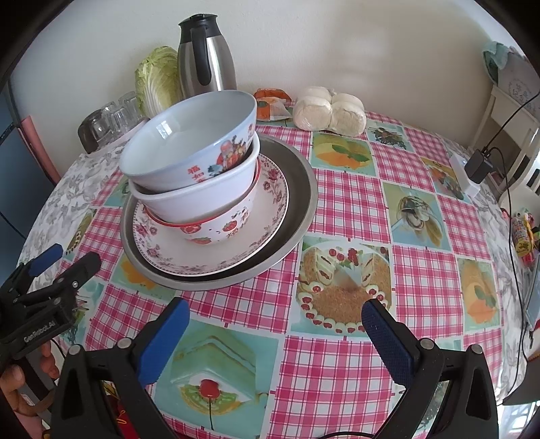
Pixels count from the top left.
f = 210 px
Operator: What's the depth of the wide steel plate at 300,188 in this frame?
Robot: 22.7 centimetres
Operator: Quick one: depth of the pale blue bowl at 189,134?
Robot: 15.8 centimetres
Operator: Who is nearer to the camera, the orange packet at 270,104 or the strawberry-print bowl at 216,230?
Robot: The strawberry-print bowl
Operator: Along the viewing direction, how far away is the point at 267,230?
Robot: 20.7 centimetres
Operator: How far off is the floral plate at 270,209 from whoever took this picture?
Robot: 22.8 centimetres
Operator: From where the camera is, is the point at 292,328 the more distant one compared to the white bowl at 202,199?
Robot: Yes
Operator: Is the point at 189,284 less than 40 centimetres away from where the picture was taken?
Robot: Yes
